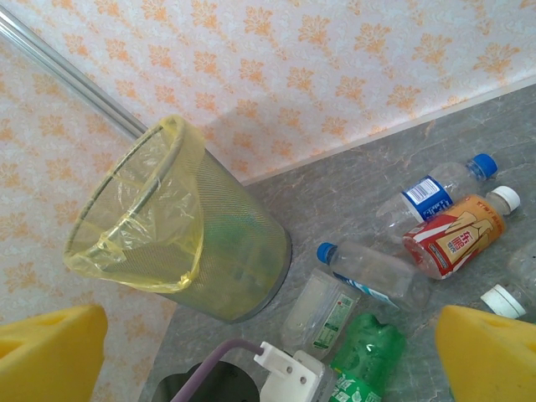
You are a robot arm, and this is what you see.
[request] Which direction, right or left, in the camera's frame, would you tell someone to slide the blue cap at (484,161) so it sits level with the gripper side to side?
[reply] left
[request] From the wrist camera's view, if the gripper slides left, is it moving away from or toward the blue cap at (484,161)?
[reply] away from
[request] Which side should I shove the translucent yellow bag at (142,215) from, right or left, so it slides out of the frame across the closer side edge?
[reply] right
